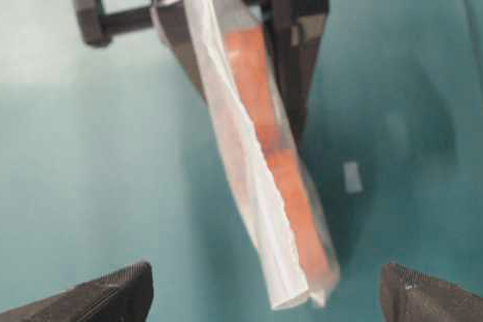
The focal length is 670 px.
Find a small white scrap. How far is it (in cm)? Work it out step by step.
Position in the image: (350, 167)
Opposite edges: (351, 161), (354, 193)
Size in the image = √((354 - 351)² + (193 - 161)²) = 32 px
Physical size ≈ 1.9 cm
Distance = focal length × physical size / size in the image = 670 × 1.9 / 32 = 39.8 cm
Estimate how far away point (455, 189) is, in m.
0.395
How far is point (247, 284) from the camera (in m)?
0.390
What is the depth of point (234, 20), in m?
0.304
